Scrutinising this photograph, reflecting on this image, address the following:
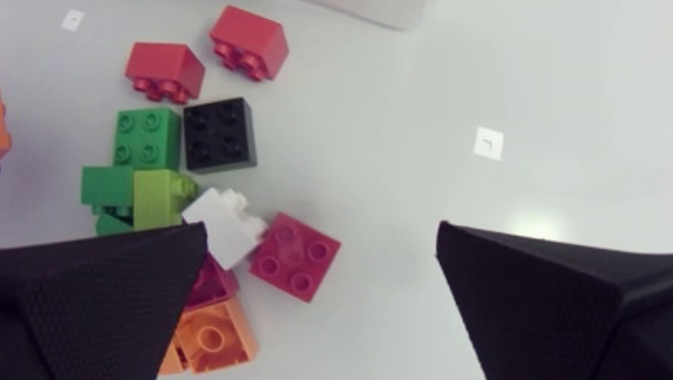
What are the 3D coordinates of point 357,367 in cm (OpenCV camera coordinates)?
(1.1, 9.2, 18.0)

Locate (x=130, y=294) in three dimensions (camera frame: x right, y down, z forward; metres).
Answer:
(-0.040, 0.022, 0.065)

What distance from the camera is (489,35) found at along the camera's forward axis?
0.194 metres

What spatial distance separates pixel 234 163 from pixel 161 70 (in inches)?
2.29

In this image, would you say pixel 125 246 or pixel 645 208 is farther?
pixel 645 208

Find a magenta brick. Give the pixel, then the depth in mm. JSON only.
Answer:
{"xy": [294, 256], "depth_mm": 165}

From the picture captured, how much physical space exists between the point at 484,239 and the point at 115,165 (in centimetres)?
17.2

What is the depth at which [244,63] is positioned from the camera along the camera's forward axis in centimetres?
17.0

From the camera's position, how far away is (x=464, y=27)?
0.638ft

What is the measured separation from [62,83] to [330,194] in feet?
0.623

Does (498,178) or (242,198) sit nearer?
(242,198)

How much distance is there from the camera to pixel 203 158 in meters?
0.167

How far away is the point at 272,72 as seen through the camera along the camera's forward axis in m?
0.184

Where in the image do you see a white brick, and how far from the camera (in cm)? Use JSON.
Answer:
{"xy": [222, 224], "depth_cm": 15.5}

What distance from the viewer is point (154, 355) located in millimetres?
76

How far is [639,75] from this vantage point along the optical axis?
0.192 metres

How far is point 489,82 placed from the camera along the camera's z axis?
19.2cm

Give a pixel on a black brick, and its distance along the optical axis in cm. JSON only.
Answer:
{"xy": [219, 133], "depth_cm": 17.0}

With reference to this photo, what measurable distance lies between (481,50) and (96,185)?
0.217 m
